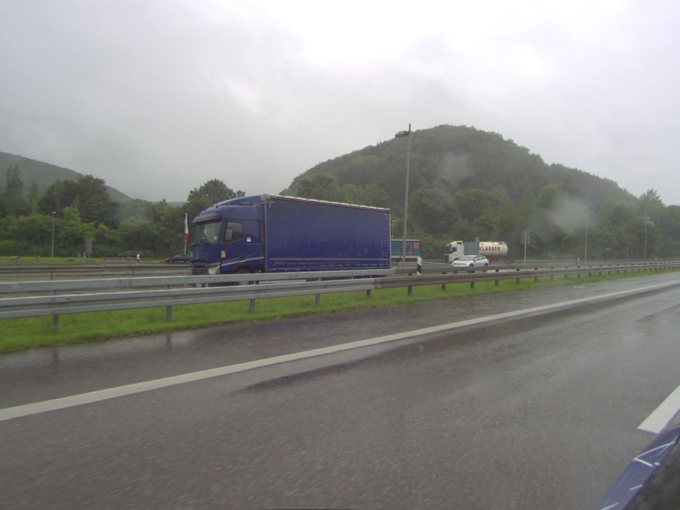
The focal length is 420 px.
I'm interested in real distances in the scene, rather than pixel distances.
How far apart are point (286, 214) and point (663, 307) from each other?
12.9m

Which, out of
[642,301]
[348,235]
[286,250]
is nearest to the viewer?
[642,301]

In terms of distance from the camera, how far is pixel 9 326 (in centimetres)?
776

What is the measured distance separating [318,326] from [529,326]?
1160 centimetres

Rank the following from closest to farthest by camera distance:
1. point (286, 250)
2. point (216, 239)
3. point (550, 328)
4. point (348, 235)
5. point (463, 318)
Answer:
1. point (550, 328)
2. point (463, 318)
3. point (216, 239)
4. point (286, 250)
5. point (348, 235)

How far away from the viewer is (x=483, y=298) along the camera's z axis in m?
13.4

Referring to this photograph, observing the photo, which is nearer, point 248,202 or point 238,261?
point 238,261

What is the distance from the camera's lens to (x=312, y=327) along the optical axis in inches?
746

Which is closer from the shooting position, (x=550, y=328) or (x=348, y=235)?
(x=550, y=328)

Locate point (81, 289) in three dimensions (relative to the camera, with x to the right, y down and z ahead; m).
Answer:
(-4.43, 0.57, 6.93)

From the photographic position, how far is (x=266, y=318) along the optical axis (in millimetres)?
8891

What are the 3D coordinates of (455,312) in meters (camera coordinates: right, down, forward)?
(2.79, 1.34, 10.55)

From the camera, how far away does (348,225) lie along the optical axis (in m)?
20.7

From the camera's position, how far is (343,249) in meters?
20.4

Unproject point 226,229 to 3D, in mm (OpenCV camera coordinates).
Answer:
(-4438, -957, 16146)

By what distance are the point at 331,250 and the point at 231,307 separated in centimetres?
929

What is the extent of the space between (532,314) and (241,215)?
10862mm

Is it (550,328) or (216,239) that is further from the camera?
(216,239)

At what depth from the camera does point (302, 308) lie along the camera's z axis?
32.7 ft

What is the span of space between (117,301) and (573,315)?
985 centimetres

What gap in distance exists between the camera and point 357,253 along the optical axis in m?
21.1

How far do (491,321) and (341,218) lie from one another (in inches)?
468

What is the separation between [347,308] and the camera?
35.0 ft
